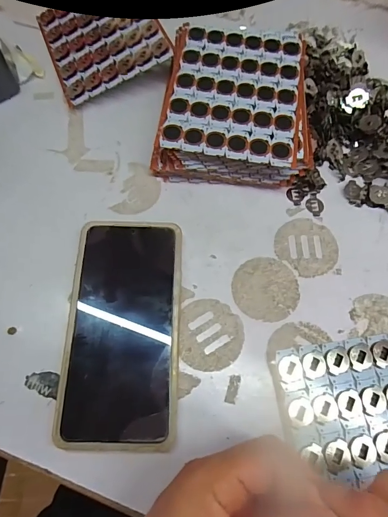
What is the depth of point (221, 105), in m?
0.31
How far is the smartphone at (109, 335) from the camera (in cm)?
26.4
